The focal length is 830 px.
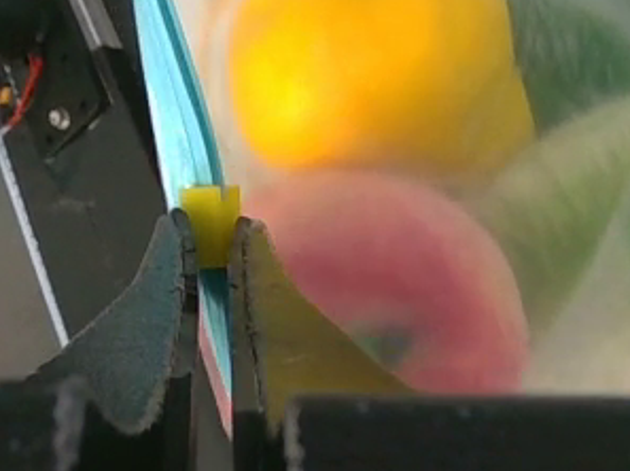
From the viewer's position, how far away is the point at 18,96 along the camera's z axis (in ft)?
1.881

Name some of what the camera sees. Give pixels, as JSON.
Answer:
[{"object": "fruit", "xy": [376, 39]}, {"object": "small yellow slider", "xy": [211, 219]}, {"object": "green cabbage", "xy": [578, 134]}, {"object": "strip", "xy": [147, 18]}]

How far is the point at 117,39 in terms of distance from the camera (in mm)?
548

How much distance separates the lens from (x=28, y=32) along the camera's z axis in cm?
54.4

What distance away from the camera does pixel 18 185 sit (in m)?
0.578
